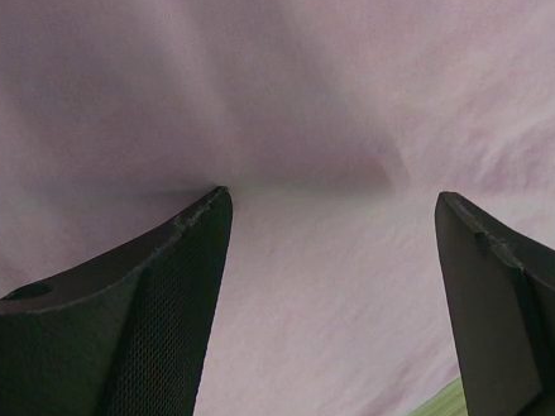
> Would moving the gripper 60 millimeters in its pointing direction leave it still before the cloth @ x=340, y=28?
no
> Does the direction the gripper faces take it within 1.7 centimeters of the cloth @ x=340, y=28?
no
